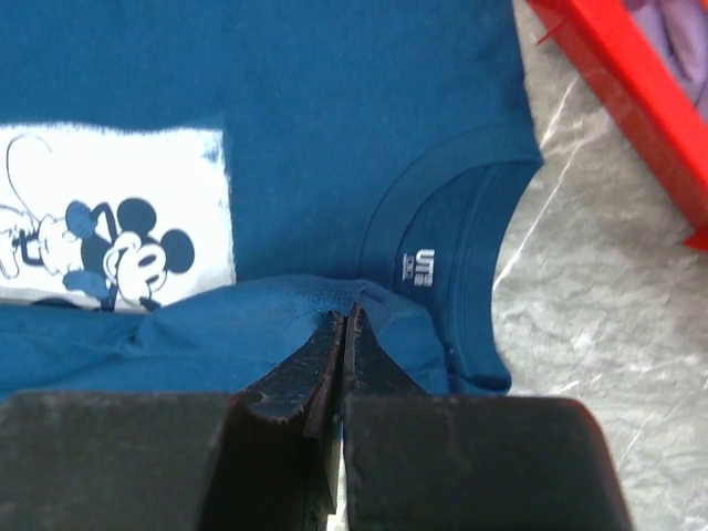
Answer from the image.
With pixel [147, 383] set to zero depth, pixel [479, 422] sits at -25.4 cm.
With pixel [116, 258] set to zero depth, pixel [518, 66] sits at -3.7 cm.
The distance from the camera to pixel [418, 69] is 24.6 cm.
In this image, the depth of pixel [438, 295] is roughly 27.2 cm.
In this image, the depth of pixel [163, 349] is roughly 28.0 cm.
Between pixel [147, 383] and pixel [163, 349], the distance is 2.8 cm.
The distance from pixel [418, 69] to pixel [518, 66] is 5.6 cm.
